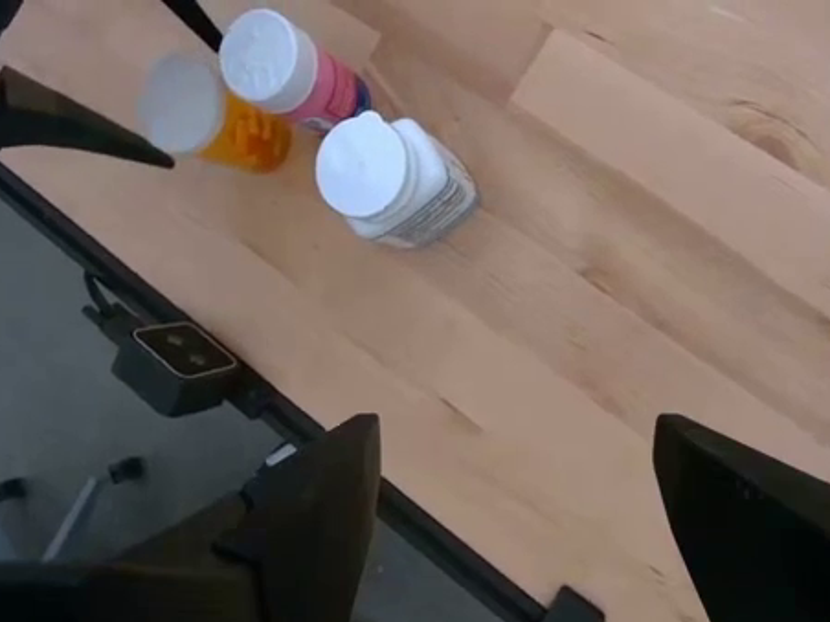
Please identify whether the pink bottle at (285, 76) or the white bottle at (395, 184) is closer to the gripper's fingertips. The white bottle
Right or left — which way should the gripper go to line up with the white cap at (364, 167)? Left
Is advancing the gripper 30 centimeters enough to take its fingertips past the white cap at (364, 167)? Yes
